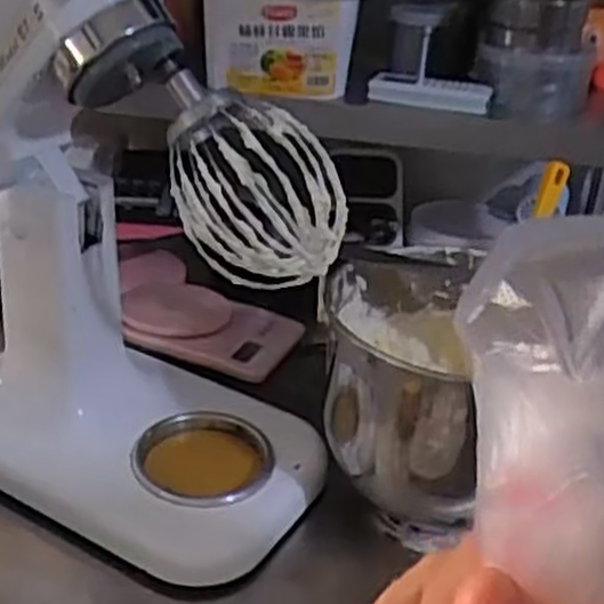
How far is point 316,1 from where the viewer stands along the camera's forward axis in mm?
834

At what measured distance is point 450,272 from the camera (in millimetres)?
836

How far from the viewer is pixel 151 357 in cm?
93.4

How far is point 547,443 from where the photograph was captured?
20.4cm

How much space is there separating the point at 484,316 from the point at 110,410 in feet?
2.090

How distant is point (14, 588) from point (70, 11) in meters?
0.451

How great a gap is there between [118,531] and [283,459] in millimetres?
158

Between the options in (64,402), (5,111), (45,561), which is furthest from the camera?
(45,561)

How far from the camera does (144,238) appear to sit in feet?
3.310

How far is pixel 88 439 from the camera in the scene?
79.9cm

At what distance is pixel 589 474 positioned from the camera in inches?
8.04

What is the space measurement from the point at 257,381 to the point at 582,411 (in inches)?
29.48

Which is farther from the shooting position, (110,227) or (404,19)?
(404,19)

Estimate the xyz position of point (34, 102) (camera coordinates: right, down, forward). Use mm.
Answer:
(-221, -165, 719)

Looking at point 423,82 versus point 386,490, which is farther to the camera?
point 423,82

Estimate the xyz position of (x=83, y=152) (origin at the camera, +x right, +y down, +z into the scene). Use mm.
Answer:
(-252, -173, 1010)

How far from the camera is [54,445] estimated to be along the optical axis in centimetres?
79.3

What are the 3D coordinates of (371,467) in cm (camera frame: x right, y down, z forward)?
(5.8, 13.8, 75.8)

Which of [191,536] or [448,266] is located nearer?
[191,536]

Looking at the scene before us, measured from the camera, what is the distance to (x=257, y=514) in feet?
2.522

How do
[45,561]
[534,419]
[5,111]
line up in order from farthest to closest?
[45,561] > [5,111] > [534,419]

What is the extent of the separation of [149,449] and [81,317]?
137mm

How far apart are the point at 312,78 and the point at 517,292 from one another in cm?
69.0
